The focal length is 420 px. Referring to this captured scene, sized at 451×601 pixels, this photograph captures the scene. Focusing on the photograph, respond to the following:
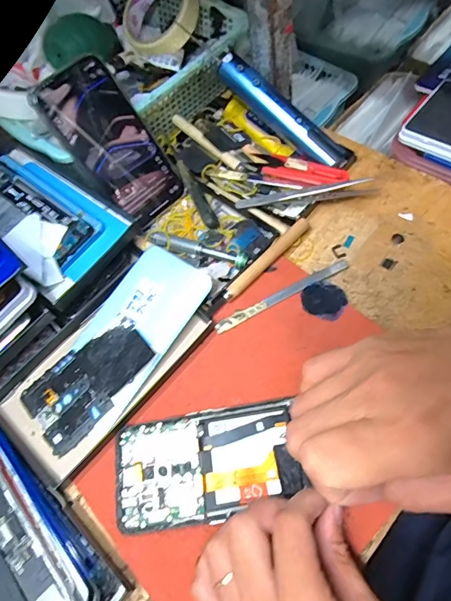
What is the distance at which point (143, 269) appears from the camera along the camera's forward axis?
0.37m

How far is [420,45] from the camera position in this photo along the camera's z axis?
0.58 meters

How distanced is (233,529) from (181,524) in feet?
0.19

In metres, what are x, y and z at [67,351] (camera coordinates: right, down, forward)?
(-0.134, 0.043, 0.357)

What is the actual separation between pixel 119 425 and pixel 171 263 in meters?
0.14

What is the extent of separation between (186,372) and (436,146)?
345 millimetres

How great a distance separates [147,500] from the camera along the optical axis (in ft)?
0.98

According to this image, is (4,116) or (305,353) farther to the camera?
(4,116)

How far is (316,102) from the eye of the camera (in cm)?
61.7

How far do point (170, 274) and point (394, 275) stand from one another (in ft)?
0.64

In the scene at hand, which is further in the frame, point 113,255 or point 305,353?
point 113,255

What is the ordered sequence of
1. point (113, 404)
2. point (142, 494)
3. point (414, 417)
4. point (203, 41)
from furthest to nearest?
point (203, 41)
point (113, 404)
point (142, 494)
point (414, 417)

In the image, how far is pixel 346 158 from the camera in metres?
0.42

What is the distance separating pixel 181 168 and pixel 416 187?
22.9cm

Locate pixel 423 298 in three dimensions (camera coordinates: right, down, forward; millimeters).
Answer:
(166, -2, 353)

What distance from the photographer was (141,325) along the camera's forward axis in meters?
0.35

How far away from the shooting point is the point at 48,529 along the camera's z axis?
0.944 feet

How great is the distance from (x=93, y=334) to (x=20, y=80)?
308mm

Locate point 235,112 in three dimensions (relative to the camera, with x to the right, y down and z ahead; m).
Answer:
(0.011, -0.202, 0.451)

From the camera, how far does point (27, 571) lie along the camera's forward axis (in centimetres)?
27.4

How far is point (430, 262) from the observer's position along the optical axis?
367mm

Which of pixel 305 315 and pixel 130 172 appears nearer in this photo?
pixel 305 315

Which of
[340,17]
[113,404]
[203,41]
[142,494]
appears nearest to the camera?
[142,494]
